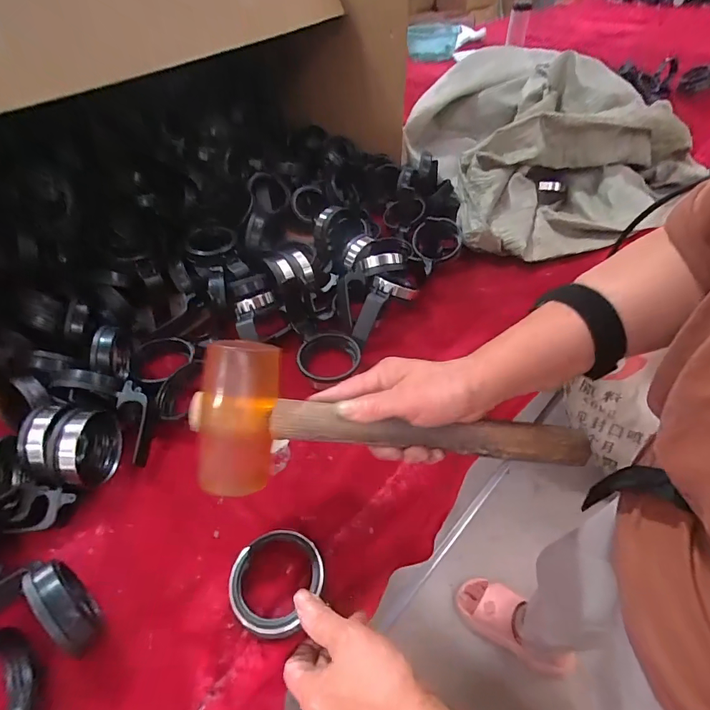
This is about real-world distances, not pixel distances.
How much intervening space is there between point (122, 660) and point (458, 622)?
0.825m

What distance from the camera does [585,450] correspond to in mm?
311

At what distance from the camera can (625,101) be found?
25.90 inches

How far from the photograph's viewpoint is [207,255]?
0.529m

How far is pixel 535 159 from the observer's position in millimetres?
664

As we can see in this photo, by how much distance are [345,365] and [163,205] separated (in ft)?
1.134

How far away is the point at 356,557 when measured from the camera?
1.137ft

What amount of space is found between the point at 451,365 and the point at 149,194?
497mm

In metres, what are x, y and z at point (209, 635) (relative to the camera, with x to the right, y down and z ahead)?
(-0.108, 0.208, 0.303)

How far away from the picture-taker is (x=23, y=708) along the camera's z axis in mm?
266

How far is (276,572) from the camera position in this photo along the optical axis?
0.327m

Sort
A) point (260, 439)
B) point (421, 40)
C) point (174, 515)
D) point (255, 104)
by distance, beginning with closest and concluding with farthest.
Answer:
point (260, 439), point (174, 515), point (255, 104), point (421, 40)

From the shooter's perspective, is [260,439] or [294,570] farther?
[294,570]

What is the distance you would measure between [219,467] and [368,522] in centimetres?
14.7

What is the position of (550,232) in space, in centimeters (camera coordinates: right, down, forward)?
(30.2, -18.9, 63.0)

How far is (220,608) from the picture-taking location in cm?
31.7

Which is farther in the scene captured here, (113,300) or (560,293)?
(113,300)

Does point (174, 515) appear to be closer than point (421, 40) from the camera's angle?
Yes

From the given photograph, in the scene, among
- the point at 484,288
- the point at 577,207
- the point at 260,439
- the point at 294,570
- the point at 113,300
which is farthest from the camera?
the point at 577,207

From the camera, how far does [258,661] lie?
29.1cm

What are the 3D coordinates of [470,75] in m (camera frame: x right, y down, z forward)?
(0.222, -0.538, 0.784)

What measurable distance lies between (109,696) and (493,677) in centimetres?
83.1

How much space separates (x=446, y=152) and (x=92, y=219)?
62.7cm
